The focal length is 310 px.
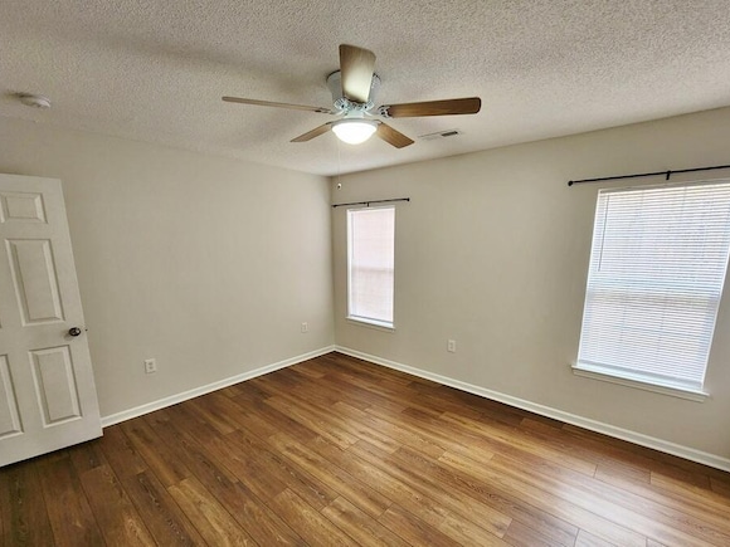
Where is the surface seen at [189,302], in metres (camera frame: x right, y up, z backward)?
(-1.73, -0.29, -3.10)

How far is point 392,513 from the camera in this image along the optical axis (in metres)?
1.77

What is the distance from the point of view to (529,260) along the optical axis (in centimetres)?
274

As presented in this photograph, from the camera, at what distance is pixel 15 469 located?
2171 millimetres

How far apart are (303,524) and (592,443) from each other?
220 cm

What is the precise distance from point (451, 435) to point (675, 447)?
5.21 feet

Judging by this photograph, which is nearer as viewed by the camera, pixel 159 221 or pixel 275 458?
pixel 275 458

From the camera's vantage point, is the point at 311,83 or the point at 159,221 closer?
the point at 311,83

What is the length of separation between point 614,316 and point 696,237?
28.7 inches

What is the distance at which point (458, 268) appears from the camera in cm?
317

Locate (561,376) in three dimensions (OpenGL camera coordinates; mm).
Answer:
(1711, -894, -2636)

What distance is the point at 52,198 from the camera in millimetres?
2226

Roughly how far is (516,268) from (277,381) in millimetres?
2782

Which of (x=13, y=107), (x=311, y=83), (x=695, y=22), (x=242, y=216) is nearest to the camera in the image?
(x=695, y=22)

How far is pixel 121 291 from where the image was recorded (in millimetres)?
2704

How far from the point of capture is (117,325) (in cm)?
270

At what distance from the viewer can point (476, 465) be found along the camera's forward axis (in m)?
2.14

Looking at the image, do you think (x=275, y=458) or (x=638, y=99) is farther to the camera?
(x=275, y=458)

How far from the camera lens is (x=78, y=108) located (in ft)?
6.73

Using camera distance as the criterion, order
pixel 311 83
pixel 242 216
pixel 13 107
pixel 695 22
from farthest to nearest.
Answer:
1. pixel 242 216
2. pixel 13 107
3. pixel 311 83
4. pixel 695 22

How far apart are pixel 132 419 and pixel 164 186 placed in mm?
2094

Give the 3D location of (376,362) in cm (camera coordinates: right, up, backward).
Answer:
(16, -116, -399)

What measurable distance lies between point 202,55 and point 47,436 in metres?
2.83
